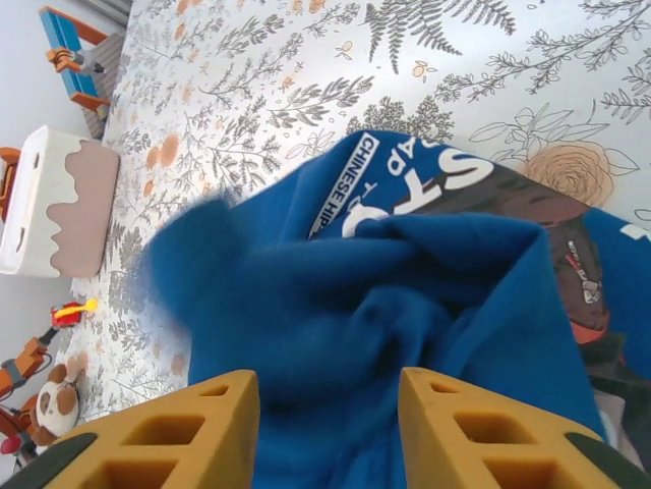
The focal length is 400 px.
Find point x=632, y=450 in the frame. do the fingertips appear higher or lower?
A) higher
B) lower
A)
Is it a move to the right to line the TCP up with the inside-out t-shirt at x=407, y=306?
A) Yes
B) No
A)
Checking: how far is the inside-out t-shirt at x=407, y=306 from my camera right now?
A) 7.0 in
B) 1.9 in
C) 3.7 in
A)
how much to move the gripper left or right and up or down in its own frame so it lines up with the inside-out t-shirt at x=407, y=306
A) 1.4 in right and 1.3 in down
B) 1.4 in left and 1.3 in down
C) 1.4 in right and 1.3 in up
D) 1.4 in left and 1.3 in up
A)
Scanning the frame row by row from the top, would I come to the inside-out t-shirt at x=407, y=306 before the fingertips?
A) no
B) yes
B)
